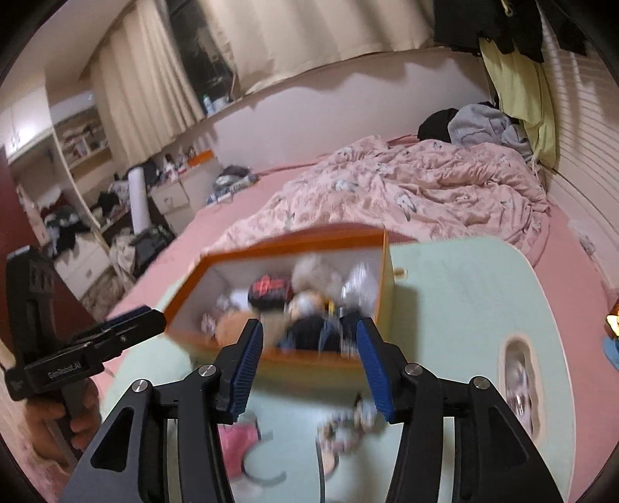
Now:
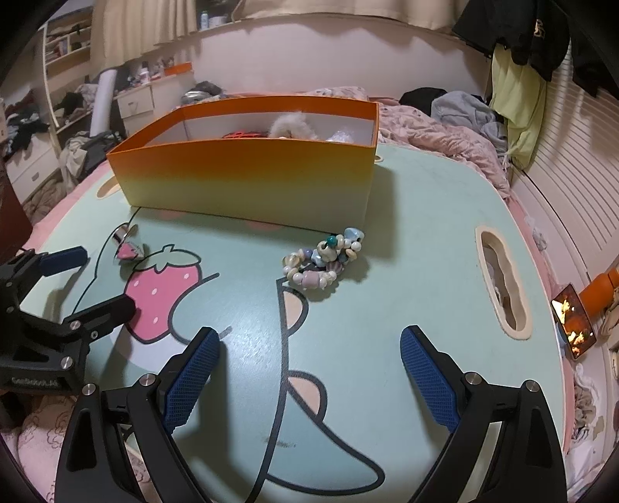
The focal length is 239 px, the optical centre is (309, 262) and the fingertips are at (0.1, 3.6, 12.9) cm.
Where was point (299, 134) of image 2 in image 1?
[317, 285]
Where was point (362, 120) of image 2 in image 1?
[373, 250]
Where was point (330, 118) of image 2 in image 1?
[343, 253]
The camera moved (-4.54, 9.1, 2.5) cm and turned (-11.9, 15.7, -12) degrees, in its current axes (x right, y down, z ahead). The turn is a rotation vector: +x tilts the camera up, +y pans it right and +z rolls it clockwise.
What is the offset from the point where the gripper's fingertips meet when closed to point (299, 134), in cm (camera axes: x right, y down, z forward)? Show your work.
Same point in image 1: (317, 285)
Lens distortion: too large to triangulate
Depth by eye ≈ 20.5 cm
Right of the camera ≈ -1.0 cm
Down from the camera ≈ -12.3 cm
Offset = (right, down, depth) − fingertips = (-1.0, -12.3, 20.5) − (0.1, 3.6, 12.9) = (-1.1, -15.9, 7.6) cm
Between the fingers? no
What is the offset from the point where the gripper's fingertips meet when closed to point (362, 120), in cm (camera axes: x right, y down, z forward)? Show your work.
Same point in image 1: (373, 250)
Lens distortion: too large to triangulate
Depth by eye ≈ 20.2 cm
Right of the camera ≈ 5.2 cm
Down from the camera ≈ -14.1 cm
Offset = (right, down, depth) − fingertips = (5.2, -14.1, 20.2) − (0.1, 3.6, 12.9) = (5.1, -17.7, 7.3) cm
Between the fingers? no
